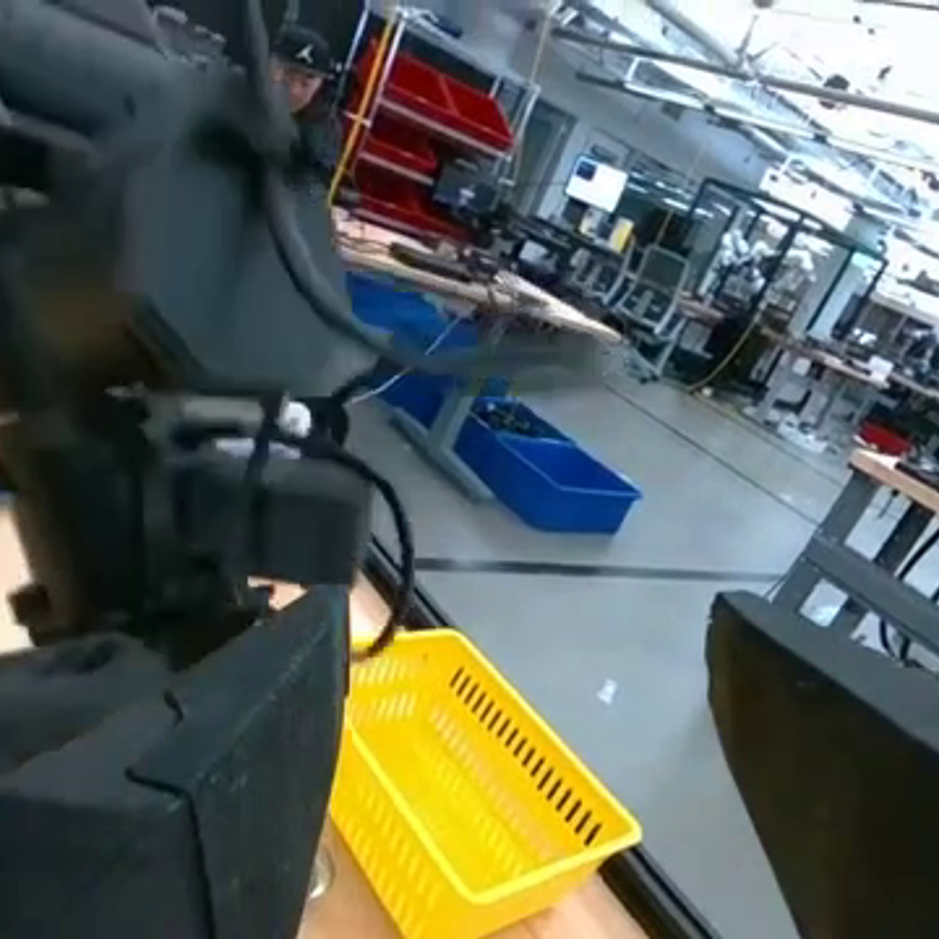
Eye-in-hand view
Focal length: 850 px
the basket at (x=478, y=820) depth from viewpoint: 42.7 centimeters.
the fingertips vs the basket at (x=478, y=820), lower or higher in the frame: Higher.
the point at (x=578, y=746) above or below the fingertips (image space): Below.
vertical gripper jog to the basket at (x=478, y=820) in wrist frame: Down: 25.8 centimeters.
